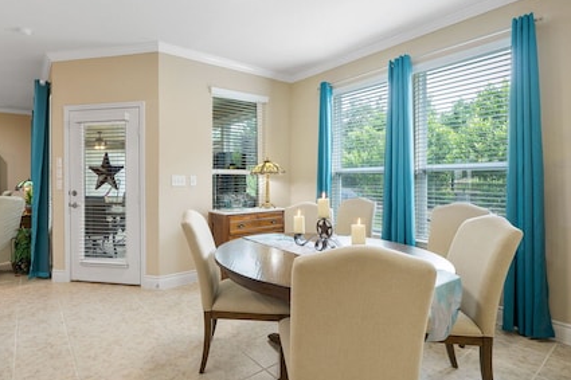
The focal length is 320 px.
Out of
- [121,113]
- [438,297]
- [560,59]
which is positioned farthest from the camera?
[121,113]

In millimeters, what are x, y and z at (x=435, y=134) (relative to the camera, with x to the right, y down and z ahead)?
(1370, -534, 3339)

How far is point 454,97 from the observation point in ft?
10.5

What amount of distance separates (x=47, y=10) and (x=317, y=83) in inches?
122

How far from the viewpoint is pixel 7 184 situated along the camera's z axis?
18.0 ft

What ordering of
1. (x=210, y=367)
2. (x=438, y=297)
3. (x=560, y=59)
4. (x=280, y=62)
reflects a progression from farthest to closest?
(x=280, y=62)
(x=560, y=59)
(x=210, y=367)
(x=438, y=297)

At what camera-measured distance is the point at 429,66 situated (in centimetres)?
331

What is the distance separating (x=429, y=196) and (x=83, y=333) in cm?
332

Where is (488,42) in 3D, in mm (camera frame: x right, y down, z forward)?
(1630, -1243, 2982)

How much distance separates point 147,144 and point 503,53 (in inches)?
132

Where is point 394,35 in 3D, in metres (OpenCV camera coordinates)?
(1.05, -1.59, 3.47)

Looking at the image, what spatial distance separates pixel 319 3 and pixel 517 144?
74.6 inches

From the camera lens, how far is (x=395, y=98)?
3394mm

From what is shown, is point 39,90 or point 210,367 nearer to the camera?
point 210,367

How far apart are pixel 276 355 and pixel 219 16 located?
2807mm

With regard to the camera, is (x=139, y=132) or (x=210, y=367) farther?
(x=139, y=132)

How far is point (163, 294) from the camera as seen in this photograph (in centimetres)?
316

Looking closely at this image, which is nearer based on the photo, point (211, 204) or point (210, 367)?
point (210, 367)

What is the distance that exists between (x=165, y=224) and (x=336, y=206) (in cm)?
217

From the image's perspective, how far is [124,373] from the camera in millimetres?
1818

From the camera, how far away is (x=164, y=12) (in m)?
2.63

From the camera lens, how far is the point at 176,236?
3.46m

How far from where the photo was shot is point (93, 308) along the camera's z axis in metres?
2.70
